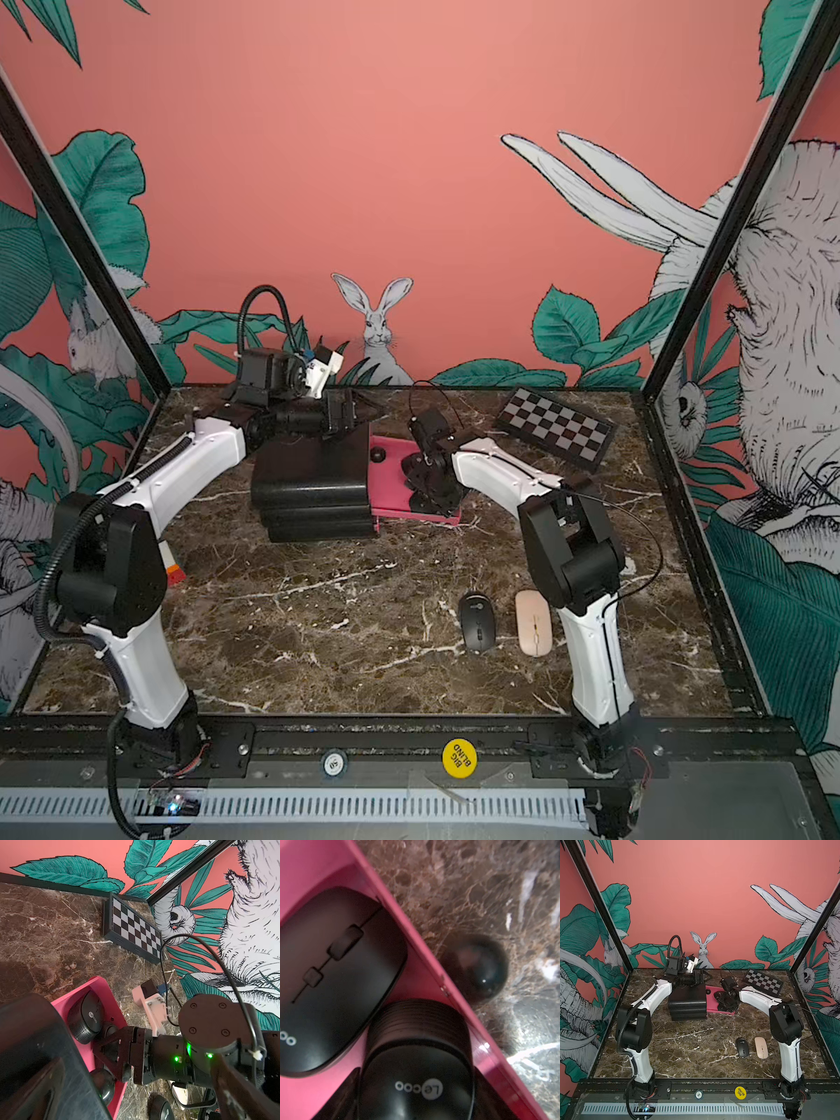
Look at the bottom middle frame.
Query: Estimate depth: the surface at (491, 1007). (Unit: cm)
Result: 10.9 cm
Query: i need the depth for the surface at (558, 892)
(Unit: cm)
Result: 8.5 cm
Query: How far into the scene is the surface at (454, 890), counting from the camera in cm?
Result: 9.7 cm
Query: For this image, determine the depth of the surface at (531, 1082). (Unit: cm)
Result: 11.5 cm
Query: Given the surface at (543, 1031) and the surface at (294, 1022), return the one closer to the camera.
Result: The surface at (294, 1022)
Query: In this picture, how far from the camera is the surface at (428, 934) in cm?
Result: 10.8 cm
